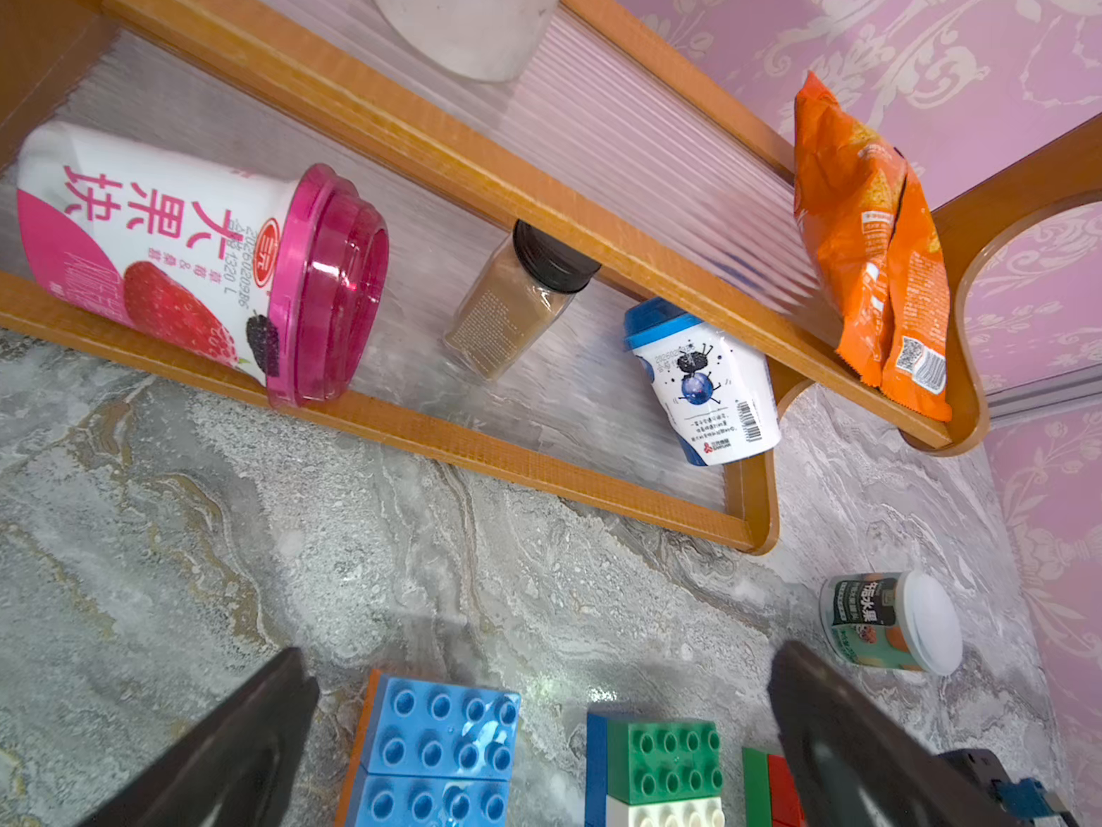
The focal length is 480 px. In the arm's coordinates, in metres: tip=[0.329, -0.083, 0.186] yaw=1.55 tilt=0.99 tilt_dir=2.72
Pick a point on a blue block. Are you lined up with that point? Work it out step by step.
Blue block: at (437, 749)
Going straight down, the gripper lands at: (364, 637)
Offset right in the picture ≈ 0.027 m
Offset up in the picture ≈ -0.039 m
Picture right, in the arm's axes = (cos(yaw), sin(yaw)) = (cos(1.55), sin(1.55)) = (0.021, 1.000)
Picture up, in the arm's axes = (-sin(yaw), cos(yaw)) = (-1.000, 0.021)
Move = offset right * picture right + offset up * picture up = 0.027 * (0.021, 1.000) + (-0.039) * (-1.000, 0.021) = (0.040, 0.026) m
New position = tip + move = (0.329, -0.083) + (0.040, 0.026) = (0.369, -0.057) m
Length of the move = sqrt(0.040^2 + 0.026^2) = 0.048 m
Lined up (within 0.02 m)? 0.048 >= 0.02, so no
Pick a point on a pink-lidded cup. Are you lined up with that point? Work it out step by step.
Pink-lidded cup: at (202, 267)
Going straight down, the gripper lands at: (364, 637)
Offset right in the picture ≈ -0.089 m
Offset up in the picture ≈ 0.119 m
Picture right, in the arm's axes = (cos(yaw), sin(yaw)) = (cos(1.55), sin(1.55)) = (0.021, 1.000)
Picture up, in the arm's axes = (-sin(yaw), cos(yaw)) = (-1.000, 0.021)
Move = offset right * picture right + offset up * picture up = -0.089 * (0.021, 1.000) + 0.119 * (-1.000, 0.021) = (-0.121, -0.087) m
New position = tip + move = (0.329, -0.083) + (-0.121, -0.087) = (0.208, -0.170) m
Length of the move = sqrt((-0.121)^2 + (-0.087)^2) = 0.149 m
Lined up (within 0.02 m)? 0.149 >= 0.02, so no
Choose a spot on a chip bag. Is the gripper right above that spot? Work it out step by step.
Chip bag: at (875, 258)
Going straight down, the gripper lands at: (364, 637)
Offset right in the picture ≈ 0.155 m
Offset up in the picture ≈ 0.140 m
Picture right, in the arm's axes = (cos(yaw), sin(yaw)) = (cos(1.55), sin(1.55)) = (0.021, 1.000)
Picture up, in the arm's axes = (-sin(yaw), cos(yaw)) = (-1.000, 0.021)
Move = offset right * picture right + offset up * picture up = 0.155 * (0.021, 1.000) + 0.140 * (-1.000, 0.021) = (-0.137, 0.158) m
New position = tip + move = (0.329, -0.083) + (-0.137, 0.158) = (0.192, 0.075) m
Length of the move = sqrt((-0.137)^2 + 0.158^2) = 0.209 m
Lined up (within 0.02 m)? 0.209 >= 0.02, so no
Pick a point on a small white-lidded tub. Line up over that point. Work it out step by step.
Small white-lidded tub: at (890, 625)
Going straight down, the gripper lands at: (364, 637)
Offset right in the picture ≈ 0.366 m
Offset up in the picture ≈ 0.000 m
Picture right, in the arm's axes = (cos(yaw), sin(yaw)) = (cos(1.55), sin(1.55)) = (0.021, 1.000)
Picture up, in the arm's axes = (-sin(yaw), cos(yaw)) = (-1.000, 0.021)
Move = offset right * picture right + offset up * picture up = 0.366 * (0.021, 1.000) + 0.000 * (-1.000, 0.021) = (0.008, 0.366) m
New position = tip + move = (0.329, -0.083) + (0.008, 0.366) = (0.337, 0.283) m
Length of the move = sqrt(0.008^2 + 0.366^2) = 0.366 m
Already lined up (within 0.02 m)? 0.366 >= 0.02, so no
